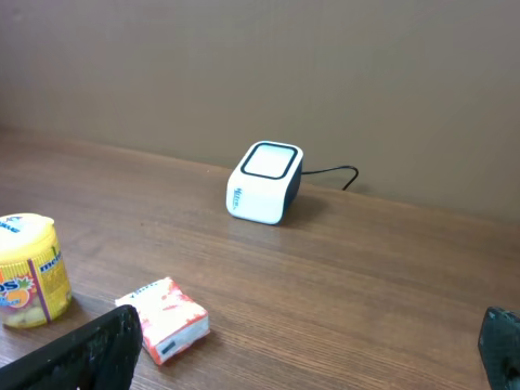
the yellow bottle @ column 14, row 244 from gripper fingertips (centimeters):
31.4
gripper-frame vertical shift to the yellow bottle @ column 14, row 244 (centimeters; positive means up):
-8.7
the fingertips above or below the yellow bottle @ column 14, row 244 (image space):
below
